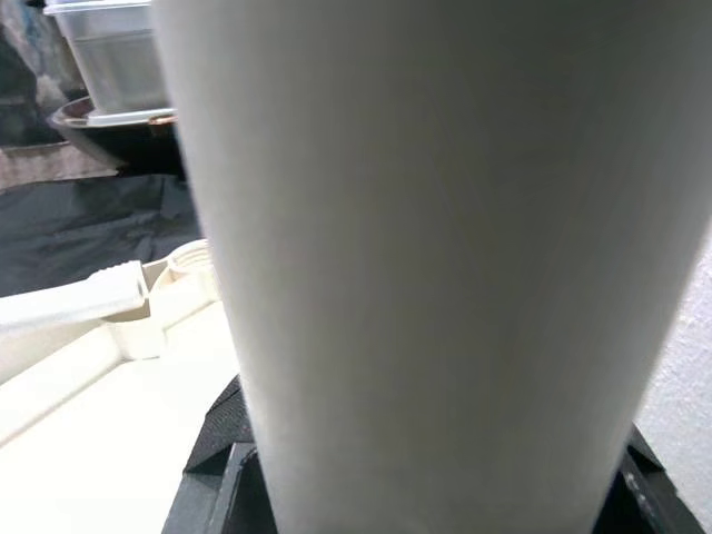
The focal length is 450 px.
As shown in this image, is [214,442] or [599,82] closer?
[599,82]

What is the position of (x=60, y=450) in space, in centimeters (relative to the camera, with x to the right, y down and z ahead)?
(-15.4, 9.6, 23.2)

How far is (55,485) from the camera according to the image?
21.6cm

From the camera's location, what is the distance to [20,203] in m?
0.48

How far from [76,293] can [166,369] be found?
2.76 inches

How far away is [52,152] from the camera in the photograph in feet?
1.94

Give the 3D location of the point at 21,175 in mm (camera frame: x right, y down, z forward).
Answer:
(-403, -106, 536)

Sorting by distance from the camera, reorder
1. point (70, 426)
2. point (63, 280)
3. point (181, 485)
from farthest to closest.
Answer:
point (63, 280) → point (70, 426) → point (181, 485)

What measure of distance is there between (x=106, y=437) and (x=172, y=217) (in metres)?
0.24

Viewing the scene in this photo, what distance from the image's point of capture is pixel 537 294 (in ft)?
0.16

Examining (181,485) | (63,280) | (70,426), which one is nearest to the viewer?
(181,485)

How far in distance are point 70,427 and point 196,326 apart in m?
0.09

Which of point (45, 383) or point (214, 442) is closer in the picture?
point (214, 442)

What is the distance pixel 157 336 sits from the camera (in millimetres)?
290

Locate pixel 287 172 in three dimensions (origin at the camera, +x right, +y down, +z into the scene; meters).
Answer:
(-0.007, -0.009, 0.047)

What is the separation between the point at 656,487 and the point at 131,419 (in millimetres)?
254

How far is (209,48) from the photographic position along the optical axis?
46 millimetres

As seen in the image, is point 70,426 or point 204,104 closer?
point 204,104

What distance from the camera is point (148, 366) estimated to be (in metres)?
0.28

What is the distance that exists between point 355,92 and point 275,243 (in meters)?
0.02

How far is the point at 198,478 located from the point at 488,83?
0.207 feet

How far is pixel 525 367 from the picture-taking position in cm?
5.1

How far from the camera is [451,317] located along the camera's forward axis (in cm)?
4.9
